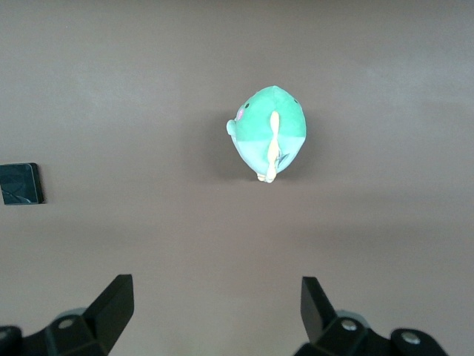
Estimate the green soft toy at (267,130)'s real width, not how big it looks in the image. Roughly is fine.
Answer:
Best guess: 11 cm.
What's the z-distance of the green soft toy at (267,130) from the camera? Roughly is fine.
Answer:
38 cm, roughly.
